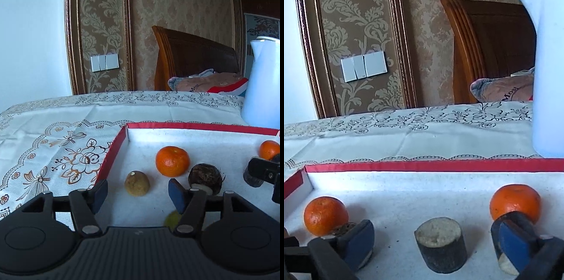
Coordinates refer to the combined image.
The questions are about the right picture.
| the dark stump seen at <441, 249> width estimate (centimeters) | 3 |
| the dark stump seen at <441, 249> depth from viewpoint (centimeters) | 17 |
